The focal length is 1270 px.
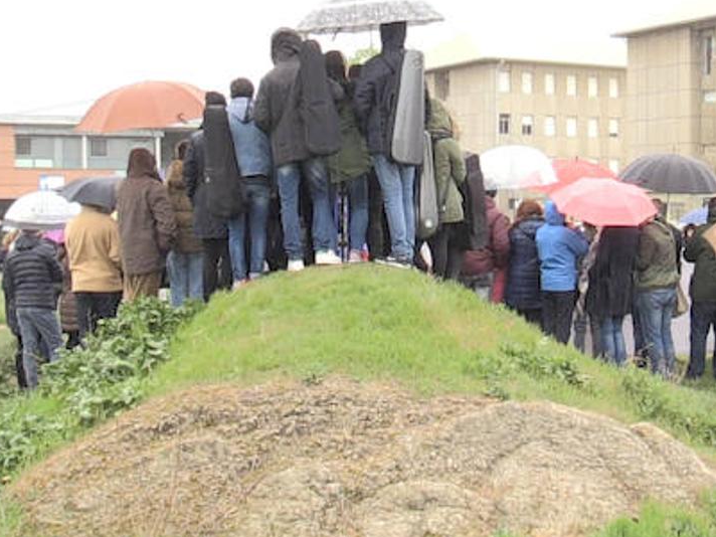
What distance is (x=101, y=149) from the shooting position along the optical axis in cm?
6299

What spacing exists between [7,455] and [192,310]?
2.10 m

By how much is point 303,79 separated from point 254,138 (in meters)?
0.84

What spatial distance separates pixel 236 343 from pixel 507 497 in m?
2.53

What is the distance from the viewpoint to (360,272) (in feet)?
32.5

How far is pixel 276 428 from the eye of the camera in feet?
26.3

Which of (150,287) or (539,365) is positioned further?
(150,287)

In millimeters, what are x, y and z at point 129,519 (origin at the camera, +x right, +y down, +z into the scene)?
(-1338, 1475, 7555)

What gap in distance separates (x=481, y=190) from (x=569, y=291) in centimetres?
185

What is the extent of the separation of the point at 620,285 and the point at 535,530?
6284 mm

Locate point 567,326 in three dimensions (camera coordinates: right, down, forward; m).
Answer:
(2.25, 0.62, 13.49)

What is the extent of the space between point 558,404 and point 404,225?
2572 mm

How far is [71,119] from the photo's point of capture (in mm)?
61933

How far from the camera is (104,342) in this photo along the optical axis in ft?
33.7

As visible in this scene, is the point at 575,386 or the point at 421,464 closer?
the point at 421,464

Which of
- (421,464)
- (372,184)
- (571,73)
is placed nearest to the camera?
(421,464)

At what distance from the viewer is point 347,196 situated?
1080 cm

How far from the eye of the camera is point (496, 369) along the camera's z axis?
889 centimetres

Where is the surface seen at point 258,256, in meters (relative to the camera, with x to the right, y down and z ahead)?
(-0.85, -0.10, 11.01)

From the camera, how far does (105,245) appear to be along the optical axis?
525 inches

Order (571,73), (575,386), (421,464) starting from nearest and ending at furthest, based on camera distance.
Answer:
(421,464)
(575,386)
(571,73)

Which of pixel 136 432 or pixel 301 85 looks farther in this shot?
pixel 301 85

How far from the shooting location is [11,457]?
29.7ft
